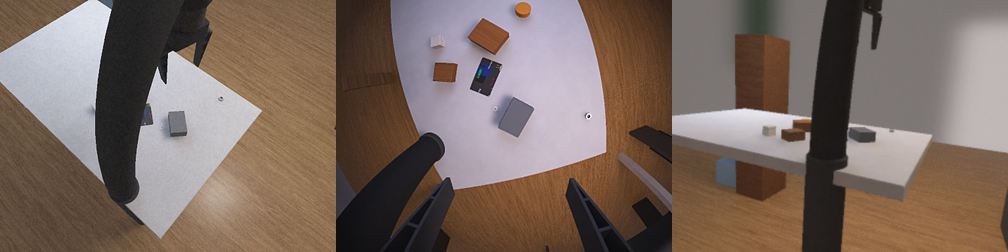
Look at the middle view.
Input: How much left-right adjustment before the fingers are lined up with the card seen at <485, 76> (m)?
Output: I'd say 0.066 metres to the left.
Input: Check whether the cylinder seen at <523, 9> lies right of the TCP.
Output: yes
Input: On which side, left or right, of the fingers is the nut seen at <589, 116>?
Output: Right, as far as I can tell.
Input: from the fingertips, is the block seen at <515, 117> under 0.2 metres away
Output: no
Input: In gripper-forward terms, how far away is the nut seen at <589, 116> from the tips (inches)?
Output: About 10.7 inches along the axis.
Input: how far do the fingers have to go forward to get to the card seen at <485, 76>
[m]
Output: I'd say 0.272 metres.
